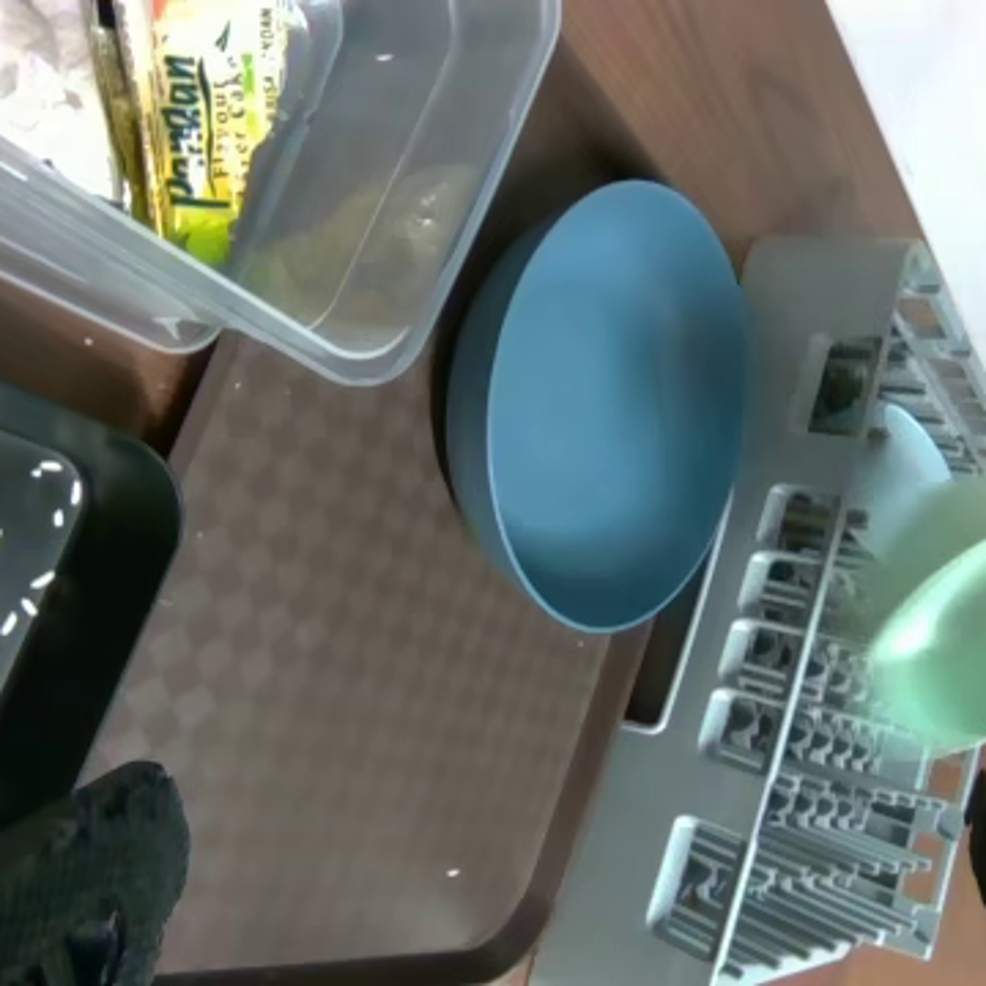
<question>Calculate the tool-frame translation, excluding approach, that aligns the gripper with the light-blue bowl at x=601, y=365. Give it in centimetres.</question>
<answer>right by 1.4 / down by 6.6</answer>
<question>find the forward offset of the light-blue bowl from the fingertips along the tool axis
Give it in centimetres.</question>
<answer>36.0</answer>
